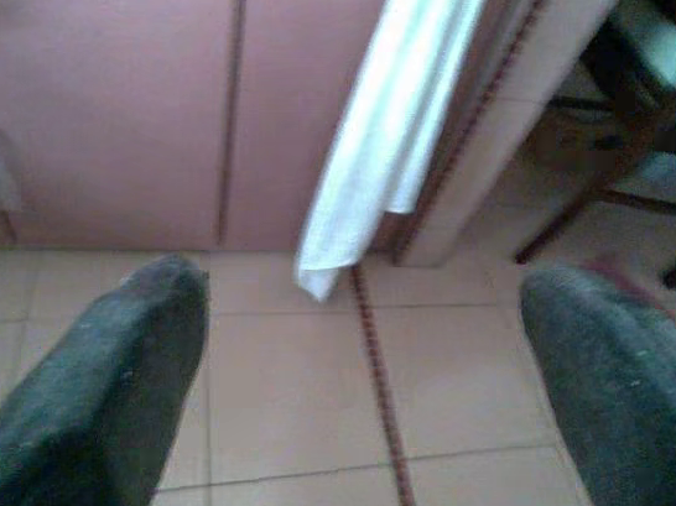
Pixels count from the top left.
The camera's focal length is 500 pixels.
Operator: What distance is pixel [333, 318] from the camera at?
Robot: About 96.3 centimetres
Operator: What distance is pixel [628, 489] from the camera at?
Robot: About 6.6 centimetres
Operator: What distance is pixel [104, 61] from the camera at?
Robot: About 62.7 centimetres
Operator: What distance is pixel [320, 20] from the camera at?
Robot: About 62.2 centimetres
